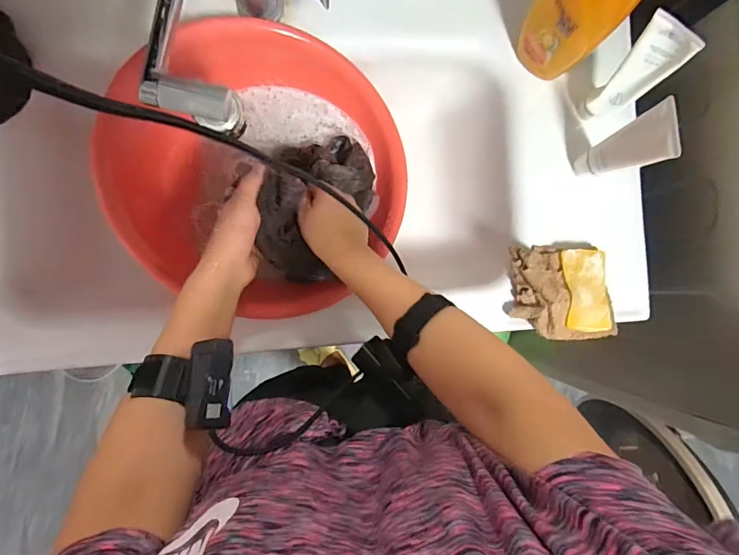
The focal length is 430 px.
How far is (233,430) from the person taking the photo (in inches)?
18.38

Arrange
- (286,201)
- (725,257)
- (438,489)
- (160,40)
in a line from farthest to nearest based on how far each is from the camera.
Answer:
1. (725,257)
2. (286,201)
3. (160,40)
4. (438,489)

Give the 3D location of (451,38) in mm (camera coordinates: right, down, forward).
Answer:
(111, -322, 584)

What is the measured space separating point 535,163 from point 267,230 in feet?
1.20

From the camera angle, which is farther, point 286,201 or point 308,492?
point 286,201

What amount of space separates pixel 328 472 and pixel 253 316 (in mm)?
265

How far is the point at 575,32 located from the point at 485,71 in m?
0.12

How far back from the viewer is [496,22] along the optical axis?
0.57 m

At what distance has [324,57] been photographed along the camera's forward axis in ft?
1.89

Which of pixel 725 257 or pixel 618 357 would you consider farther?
pixel 618 357

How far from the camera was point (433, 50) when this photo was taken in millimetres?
596

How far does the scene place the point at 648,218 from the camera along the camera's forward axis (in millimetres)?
663

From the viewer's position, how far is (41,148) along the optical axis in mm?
557

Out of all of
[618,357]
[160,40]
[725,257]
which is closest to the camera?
[160,40]

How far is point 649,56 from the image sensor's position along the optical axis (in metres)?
0.48

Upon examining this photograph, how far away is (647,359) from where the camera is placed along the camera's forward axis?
743mm

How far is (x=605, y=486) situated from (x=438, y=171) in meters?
0.50

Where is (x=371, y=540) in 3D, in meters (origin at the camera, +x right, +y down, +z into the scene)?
(0.002, 0.168, 0.276)

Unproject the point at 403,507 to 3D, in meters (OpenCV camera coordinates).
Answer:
(0.022, 0.150, 0.282)

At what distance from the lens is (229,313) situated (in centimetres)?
41.7

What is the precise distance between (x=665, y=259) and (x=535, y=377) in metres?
0.46

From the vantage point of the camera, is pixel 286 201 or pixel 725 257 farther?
pixel 725 257

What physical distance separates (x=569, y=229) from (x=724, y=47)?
0.28 meters
